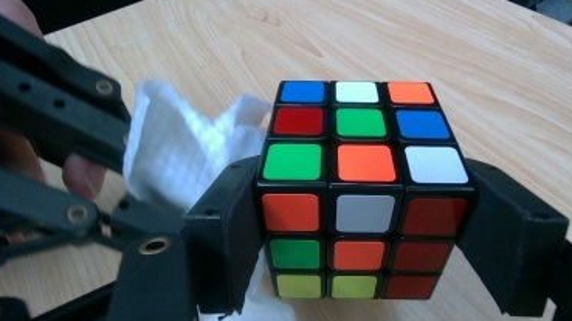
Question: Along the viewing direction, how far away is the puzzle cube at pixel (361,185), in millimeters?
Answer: Around 75 millimeters.

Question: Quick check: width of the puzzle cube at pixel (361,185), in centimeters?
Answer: About 5.0 centimeters.

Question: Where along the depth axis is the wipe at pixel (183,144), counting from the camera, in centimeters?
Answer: Somewhere near 10.5 centimeters.

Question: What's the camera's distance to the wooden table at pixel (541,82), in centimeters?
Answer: Roughly 26.0 centimeters from the viewpoint.

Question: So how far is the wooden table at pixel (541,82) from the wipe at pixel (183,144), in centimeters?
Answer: I get 26.9 centimeters.

